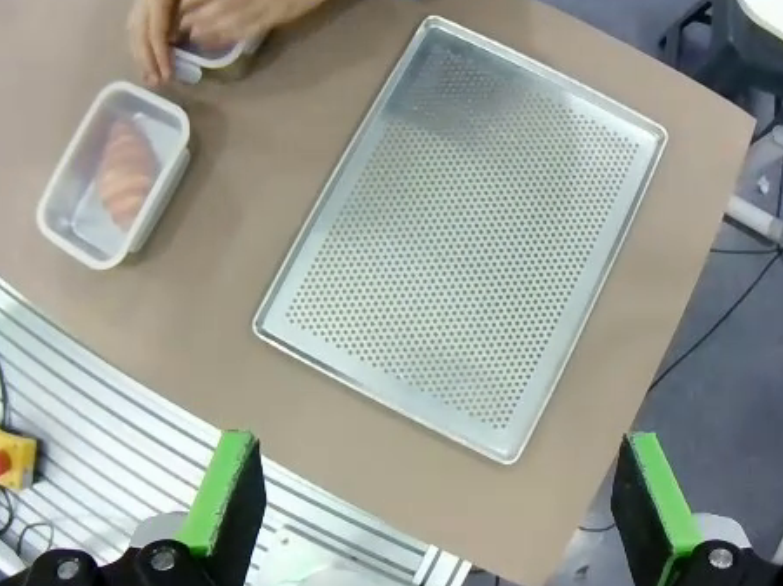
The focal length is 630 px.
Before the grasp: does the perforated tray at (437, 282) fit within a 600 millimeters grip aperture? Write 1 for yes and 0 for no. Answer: 1
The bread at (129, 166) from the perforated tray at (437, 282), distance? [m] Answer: 0.369
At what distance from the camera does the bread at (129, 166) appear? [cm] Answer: 64.3
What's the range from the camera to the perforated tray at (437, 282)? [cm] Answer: 65.3
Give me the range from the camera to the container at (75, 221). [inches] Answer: 25.4
